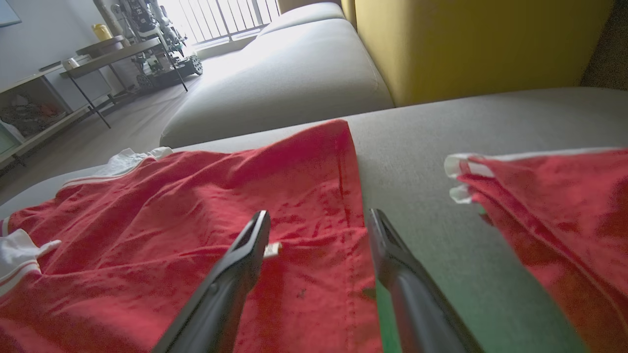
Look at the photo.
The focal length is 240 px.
I'm trying to figure out if the spot at pixel (411,163) or the spot at pixel (356,321) is closer to the camera. Which?
(A) the spot at pixel (356,321)
(B) the spot at pixel (411,163)

A

How far back from the lens is the spot at pixel (258,323)?
(A) 134 millimeters
(B) 66 millimeters
(C) 273 millimeters

A

distance from the spot at pixel (258,323) to the spot at pixel (411,163)?
(A) 172 millimeters
(B) 334 millimeters

A

Distance between the spot at pixel (302,304) and the spot at pixel (157,105) please
(A) 2352 millimeters
(B) 1091 millimeters

A

Please estimate how far the spot at pixel (525,210) lies from the spot at pixel (356,321).
(A) 99 millimeters
(B) 58 millimeters
(C) 33 millimeters

A

Find the depth of the spot at pixel (157,105).
(A) 4038 millimeters
(B) 1986 millimeters

B

What's the distance to the spot at pixel (525,210) from the camera position?
(A) 72 millimeters
(B) 29 millimeters
(C) 45 millimeters
(D) 113 millimeters

D

